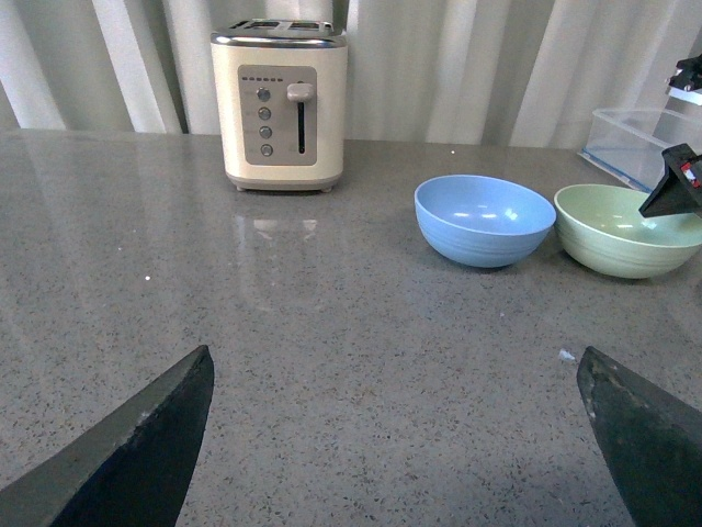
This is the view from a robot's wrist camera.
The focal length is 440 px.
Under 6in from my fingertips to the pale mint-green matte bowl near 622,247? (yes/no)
No
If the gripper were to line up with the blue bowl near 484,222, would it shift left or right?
Right
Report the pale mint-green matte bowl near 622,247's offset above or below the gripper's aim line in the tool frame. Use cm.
10cm down
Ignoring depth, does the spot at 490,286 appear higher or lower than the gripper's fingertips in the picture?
Higher
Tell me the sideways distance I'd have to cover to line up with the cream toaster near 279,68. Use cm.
8cm to the left
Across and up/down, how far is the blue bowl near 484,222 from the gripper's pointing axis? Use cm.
14cm to the right, 13cm down
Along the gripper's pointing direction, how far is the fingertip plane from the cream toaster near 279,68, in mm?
435mm
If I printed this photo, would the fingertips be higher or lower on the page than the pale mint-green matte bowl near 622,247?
Lower
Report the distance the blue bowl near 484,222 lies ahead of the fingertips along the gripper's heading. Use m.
0.37m
